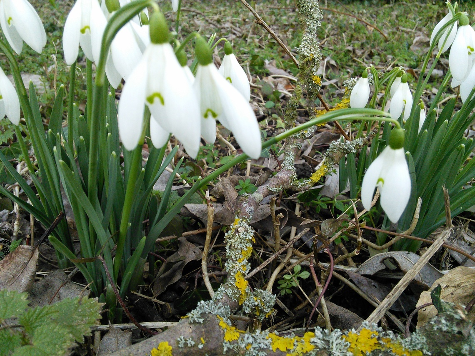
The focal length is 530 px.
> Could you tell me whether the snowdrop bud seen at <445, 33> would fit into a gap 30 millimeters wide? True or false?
true
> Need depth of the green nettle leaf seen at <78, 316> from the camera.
Somewhere near 181 millimeters.
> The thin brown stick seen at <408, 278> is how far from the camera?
About 212 millimeters.
